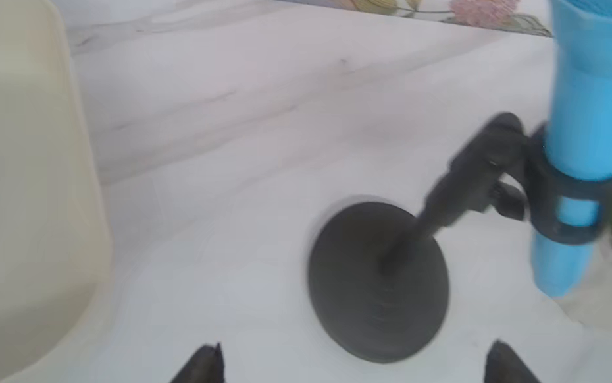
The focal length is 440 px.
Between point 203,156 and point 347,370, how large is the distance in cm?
18.7

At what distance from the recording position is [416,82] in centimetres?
45.1

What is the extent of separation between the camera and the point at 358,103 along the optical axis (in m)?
0.42

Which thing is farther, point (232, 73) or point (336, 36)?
point (336, 36)

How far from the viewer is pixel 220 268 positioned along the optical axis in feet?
1.11

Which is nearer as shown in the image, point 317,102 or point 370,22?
point 317,102

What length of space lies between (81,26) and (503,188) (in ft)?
1.24

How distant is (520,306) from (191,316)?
0.842 feet

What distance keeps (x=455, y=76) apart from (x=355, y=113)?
0.14 m

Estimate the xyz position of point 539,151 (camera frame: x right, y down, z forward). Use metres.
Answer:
(0.104, -0.017, 0.185)

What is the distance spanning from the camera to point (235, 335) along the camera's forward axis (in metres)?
0.32

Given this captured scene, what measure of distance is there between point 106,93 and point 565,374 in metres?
0.42

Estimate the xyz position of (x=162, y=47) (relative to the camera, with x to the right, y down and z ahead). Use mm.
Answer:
(-130, -127, 412)

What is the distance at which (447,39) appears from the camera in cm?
49.1

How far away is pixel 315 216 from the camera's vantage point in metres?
0.37

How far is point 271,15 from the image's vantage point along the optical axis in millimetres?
454

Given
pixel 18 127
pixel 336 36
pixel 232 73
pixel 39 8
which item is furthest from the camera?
pixel 336 36

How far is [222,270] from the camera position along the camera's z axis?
337 millimetres

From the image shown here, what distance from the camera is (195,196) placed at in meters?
0.36

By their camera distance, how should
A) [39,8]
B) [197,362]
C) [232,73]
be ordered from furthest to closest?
[232,73]
[39,8]
[197,362]

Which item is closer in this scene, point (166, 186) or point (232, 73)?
point (166, 186)

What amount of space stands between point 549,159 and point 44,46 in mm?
362

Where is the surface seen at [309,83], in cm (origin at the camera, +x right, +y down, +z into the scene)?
(0.5, -10.1, 42.6)
